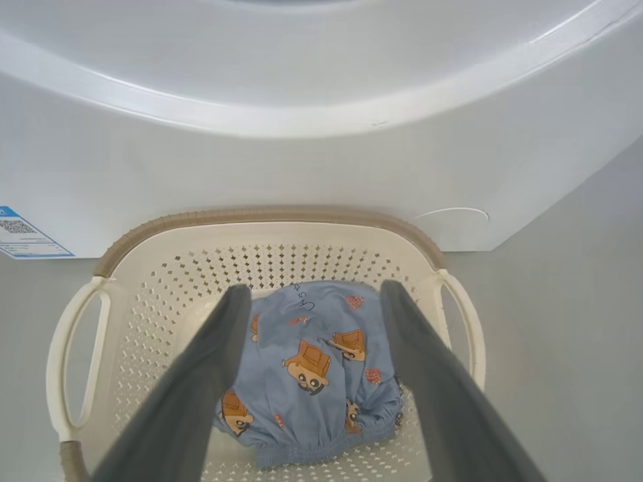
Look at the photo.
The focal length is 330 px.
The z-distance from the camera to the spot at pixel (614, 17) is 6 inches.
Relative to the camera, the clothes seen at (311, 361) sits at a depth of 12 inches.
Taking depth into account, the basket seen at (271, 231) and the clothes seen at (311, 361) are 5 inches apart.
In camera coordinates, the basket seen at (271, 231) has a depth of 12 inches.
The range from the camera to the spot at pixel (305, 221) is 11 inches.
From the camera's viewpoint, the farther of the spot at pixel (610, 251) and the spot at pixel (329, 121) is the spot at pixel (610, 251).
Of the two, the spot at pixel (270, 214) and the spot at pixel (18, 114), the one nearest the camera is the spot at pixel (18, 114).
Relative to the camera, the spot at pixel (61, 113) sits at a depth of 7 inches.
